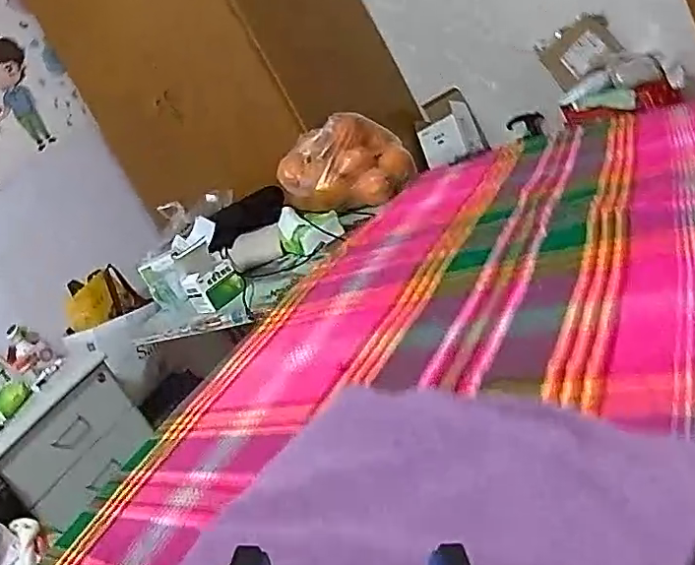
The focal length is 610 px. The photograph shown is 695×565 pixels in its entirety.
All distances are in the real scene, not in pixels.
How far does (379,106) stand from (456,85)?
0.889 ft

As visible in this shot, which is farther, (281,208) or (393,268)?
(281,208)

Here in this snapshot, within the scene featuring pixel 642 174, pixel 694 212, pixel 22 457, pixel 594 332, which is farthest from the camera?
pixel 22 457

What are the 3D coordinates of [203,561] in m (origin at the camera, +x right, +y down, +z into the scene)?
(-0.061, 0.114, 0.226)

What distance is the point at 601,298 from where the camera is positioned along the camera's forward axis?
1.031 ft

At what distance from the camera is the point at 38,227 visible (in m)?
1.795

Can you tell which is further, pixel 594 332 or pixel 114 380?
pixel 114 380

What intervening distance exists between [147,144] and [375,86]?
0.753 m

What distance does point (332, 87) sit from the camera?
1.667 meters

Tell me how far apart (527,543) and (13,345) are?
176.7cm

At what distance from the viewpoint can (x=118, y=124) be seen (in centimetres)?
192.1

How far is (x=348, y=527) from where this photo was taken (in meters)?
0.204

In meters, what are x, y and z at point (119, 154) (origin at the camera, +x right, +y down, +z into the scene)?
(-0.793, -0.479, 2.006)

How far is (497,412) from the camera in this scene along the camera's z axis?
0.218 metres

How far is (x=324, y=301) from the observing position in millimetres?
517

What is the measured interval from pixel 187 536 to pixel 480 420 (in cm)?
18.0

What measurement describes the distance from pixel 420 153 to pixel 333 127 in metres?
0.640

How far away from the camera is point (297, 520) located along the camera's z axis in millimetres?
220

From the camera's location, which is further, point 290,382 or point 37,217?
point 37,217

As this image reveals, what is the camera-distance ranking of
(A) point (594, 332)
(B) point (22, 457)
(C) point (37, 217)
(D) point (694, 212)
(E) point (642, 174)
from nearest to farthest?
1. (A) point (594, 332)
2. (D) point (694, 212)
3. (E) point (642, 174)
4. (B) point (22, 457)
5. (C) point (37, 217)

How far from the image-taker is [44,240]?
1.803 m

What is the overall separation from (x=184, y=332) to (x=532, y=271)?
943 mm

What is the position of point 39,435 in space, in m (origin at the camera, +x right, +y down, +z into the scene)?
(-0.734, 0.334, 1.270)
